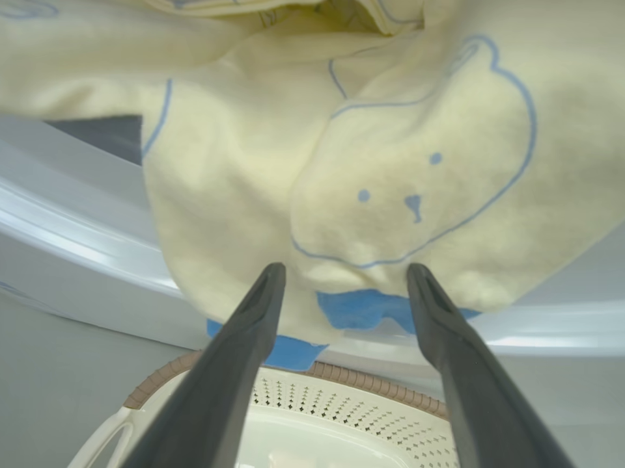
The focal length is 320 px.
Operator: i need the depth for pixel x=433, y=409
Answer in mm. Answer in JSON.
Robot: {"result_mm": 250}
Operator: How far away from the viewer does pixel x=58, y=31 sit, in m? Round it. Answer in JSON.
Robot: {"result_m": 0.10}
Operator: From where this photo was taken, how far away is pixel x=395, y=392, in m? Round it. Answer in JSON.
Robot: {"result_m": 0.27}
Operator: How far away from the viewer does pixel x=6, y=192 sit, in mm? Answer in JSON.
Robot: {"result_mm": 165}
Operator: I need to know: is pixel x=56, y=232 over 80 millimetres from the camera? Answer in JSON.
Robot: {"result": true}
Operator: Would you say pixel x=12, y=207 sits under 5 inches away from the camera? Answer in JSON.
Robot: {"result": false}
